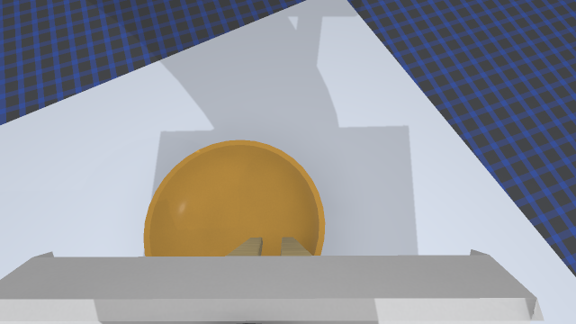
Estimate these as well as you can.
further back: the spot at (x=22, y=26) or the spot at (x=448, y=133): The spot at (x=22, y=26)
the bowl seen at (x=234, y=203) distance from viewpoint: 165 millimetres
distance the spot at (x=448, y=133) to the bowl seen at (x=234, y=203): 147 millimetres
